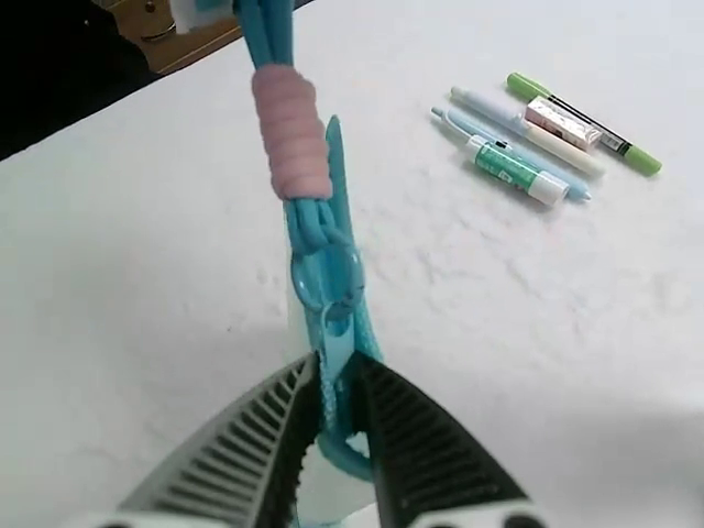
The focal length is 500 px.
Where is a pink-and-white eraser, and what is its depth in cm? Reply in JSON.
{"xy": [561, 123], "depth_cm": 32.5}
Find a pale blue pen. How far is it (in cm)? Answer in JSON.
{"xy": [484, 110], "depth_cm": 33.5}
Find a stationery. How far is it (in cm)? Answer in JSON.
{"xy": [539, 138], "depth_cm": 32.4}
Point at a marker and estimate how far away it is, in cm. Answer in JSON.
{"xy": [644, 160], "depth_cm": 31.3}
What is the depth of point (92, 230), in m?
0.34
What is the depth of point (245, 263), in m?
0.33
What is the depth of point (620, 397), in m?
0.27
